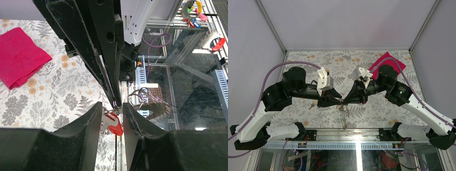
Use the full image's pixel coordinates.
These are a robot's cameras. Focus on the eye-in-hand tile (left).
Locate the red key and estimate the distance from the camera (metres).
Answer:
(115,125), 0.178 metres

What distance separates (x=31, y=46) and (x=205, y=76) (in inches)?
33.00

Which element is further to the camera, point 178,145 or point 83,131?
point 83,131

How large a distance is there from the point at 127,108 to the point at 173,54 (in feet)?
2.174

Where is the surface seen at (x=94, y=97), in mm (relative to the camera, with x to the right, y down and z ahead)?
(-86, 42, 579)

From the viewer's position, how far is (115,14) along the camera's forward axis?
0.152m

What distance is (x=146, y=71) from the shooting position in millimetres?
641

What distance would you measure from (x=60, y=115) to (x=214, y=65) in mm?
746

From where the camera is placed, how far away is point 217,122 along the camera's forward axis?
21.82 inches

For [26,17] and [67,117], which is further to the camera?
[26,17]

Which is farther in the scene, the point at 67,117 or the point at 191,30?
the point at 191,30

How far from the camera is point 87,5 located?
0.360 feet

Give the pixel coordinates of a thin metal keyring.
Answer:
(111, 111)

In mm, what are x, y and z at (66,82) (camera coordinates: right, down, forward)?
(-211, -23, 603)

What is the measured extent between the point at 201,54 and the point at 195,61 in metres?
0.059

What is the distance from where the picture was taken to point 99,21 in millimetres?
118

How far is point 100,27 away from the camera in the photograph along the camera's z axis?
4.79 inches

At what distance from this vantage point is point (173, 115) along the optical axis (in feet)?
1.833

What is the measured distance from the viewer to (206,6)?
0.850 meters

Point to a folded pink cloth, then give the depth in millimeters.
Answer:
[19,57], 627 millimeters
